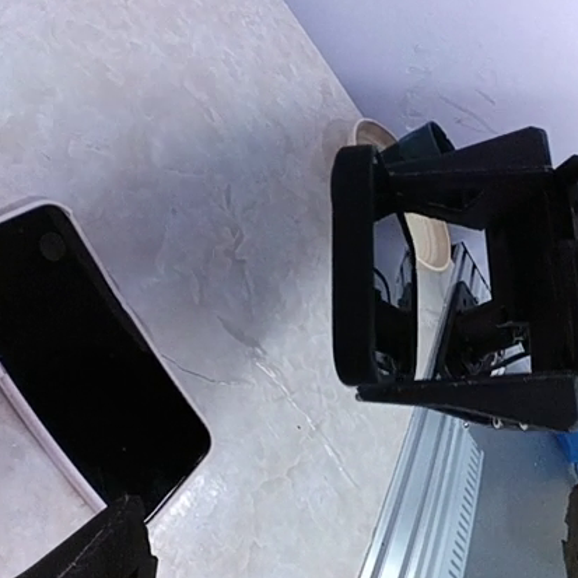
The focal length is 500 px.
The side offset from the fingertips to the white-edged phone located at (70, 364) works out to 12.2 centimeters left.
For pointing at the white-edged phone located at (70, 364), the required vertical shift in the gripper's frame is down.
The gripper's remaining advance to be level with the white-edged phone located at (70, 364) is 9.1 centimeters.
